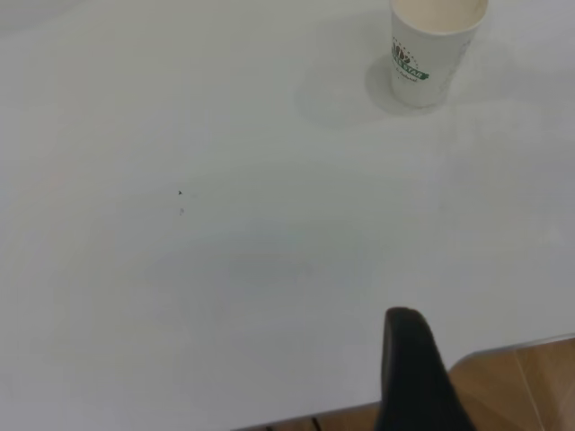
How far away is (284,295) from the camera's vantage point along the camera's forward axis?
501mm

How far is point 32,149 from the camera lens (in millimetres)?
589

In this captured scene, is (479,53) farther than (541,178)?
Yes

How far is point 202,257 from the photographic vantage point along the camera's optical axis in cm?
52.2

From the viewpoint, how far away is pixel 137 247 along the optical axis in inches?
20.90

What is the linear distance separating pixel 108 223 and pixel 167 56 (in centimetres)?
21.7

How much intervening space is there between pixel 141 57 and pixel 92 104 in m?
0.081

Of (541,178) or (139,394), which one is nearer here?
(139,394)

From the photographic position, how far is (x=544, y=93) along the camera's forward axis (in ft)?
1.916

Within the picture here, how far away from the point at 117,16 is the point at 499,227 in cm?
50.1

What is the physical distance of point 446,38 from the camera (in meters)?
0.468

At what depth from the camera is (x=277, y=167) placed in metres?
0.563

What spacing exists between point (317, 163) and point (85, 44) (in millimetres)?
320

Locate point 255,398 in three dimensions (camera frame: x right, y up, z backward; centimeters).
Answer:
(-3.2, -14.8, -46.3)

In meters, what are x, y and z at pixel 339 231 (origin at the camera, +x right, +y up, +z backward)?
(0.044, -0.009, -0.527)

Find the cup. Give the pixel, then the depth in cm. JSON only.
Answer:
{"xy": [435, 48], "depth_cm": 48.3}

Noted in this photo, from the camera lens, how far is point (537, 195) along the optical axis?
532mm

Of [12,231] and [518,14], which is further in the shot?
[518,14]
